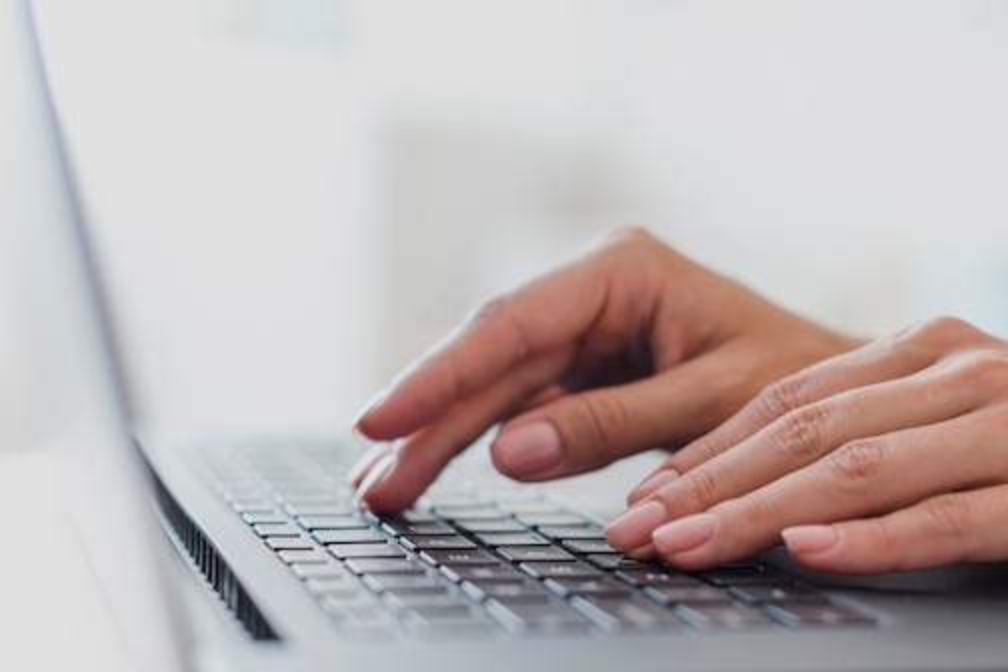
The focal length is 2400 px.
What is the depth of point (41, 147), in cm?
37.0
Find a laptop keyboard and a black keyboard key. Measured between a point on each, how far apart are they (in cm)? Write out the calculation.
Laptop keyboard: at (485, 557), depth ≈ 45.7 cm
Black keyboard key: at (627, 613), depth ≈ 40.5 cm
Offset across the image ≈ 2.8 cm
Depth offset = 45.7 - 40.5 = 5.2 cm
Distance = √(offset across the image² + depth offset²) = √(2.8² + 5.2²) = 5.9 cm
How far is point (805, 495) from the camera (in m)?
0.457
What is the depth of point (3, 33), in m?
0.397
